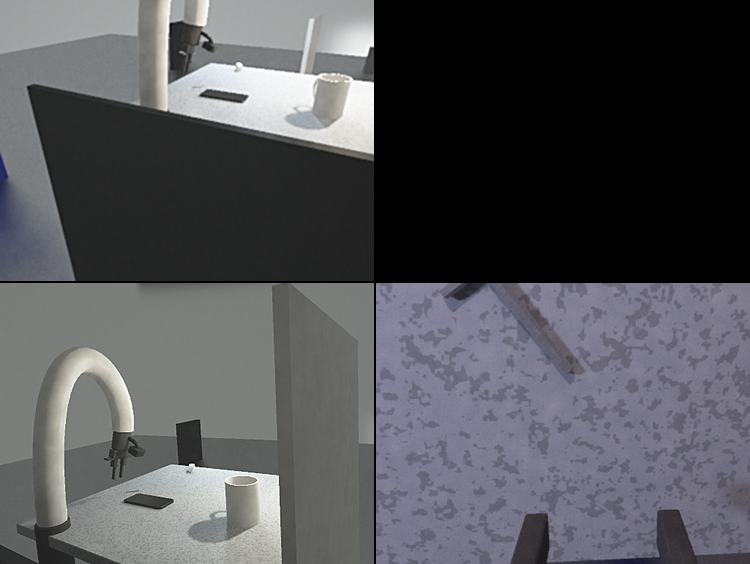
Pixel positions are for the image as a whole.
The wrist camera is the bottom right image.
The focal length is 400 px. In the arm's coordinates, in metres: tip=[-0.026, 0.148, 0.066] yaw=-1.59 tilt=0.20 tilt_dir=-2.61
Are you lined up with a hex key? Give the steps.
Hex key: pixel (509, 299)
Going straight down, the gripper lands at: (587, 436)
Offset right in the picture: about -0.024 m
Offset up in the picture: about 0.057 m
Picture right, in the arm's axes = (cos(yaw), sin(yaw)) = (cos(-1.59), sin(-1.59)) = (-0.019, -1.000)
Picture up, in the arm's axes = (-sin(yaw), cos(yaw)) = (1.000, -0.019)
Move = offset right * picture right + offset up * picture up = -0.024 * (-0.019, -1.000) + 0.057 * (1.000, -0.019) = (0.057, 0.023) m
Target = tip + move = (-0.026, 0.148) + (0.057, 0.023) = (0.031, 0.171) m
Distance to move = sqrt(0.057^2 + 0.023^2) = 0.061 m
Lined up (within 0.02 m)? 0.061 >= 0.02, so no
